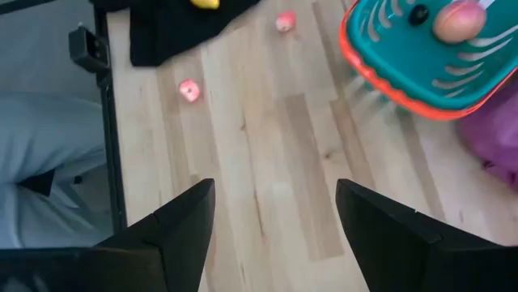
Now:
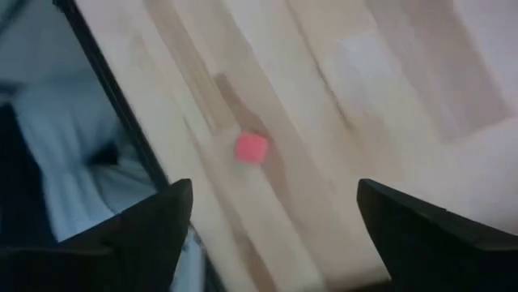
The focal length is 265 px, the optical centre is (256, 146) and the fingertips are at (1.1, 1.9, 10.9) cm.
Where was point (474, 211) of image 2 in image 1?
out of view
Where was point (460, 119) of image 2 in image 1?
[320, 249]
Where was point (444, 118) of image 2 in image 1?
[313, 246]
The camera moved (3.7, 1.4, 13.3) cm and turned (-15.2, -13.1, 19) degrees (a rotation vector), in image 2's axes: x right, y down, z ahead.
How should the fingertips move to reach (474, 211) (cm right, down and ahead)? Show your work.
Match in image 1: out of view, so can't triangulate
Depth ≈ 18.8 cm
Right of the camera ≈ 15.7 cm
Down from the camera ≈ 4.7 cm
Offset = (right, down, depth) − fingertips = (15.7, 4.7, 18.8) − (1.1, 1.9, 10.9) = (14.6, 2.8, 7.9) cm
Between the fingers? no
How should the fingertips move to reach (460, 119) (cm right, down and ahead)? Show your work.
Match in image 1: (320, 249)
Lens distortion: small
Without the rotation = (320, 249) rotated by (15.2, 13.1, -19) degrees = (403, 144)
Shift in x = 403 − 460 = -57 px
Pixels from centre = 403 − 256 = 147 px
Depth = (focal length × move right − pixels from centre × move ahead) / shift = (265 × 3.7 − 147 × 13.3) / (-57) = (980.5 − 1955.1) / (-57) = -974.6 / (-57) = 17.1 cm
Right of the camera ≈ 13.3 cm
Down from the camera ≈ -1.7 cm
Offset = (right, down, depth) − fingertips = (13.3, -1.7, 17.1) − (1.1, 1.9, 10.9) = (12.2, -3.6, 6.2) cm
Between the fingers? no
